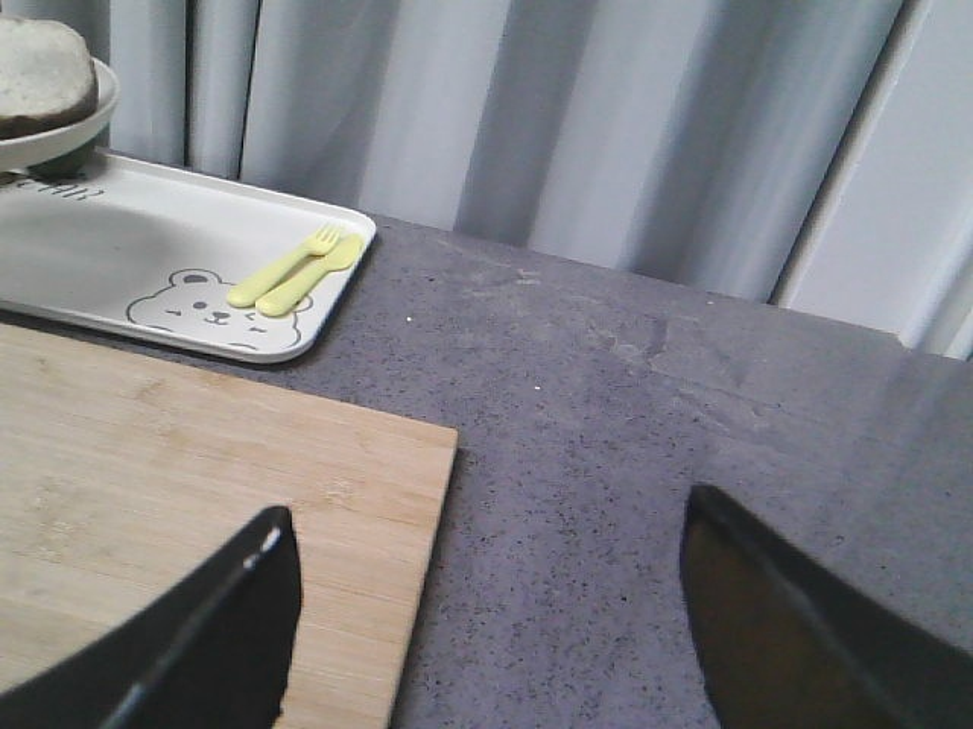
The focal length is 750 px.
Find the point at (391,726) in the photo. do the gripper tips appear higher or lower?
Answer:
Higher.
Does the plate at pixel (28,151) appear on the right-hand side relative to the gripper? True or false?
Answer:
False.
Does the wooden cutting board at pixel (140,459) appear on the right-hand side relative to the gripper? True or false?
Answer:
False.
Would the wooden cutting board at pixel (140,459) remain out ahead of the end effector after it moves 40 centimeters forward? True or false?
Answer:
False.
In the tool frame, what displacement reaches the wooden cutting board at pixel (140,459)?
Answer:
Left by 17.3 centimeters, down by 11.1 centimeters, forward by 22.9 centimeters.
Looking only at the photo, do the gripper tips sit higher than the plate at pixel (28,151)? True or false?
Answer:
False.
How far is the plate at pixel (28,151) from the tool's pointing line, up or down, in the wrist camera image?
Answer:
Up by 2.5 centimeters.
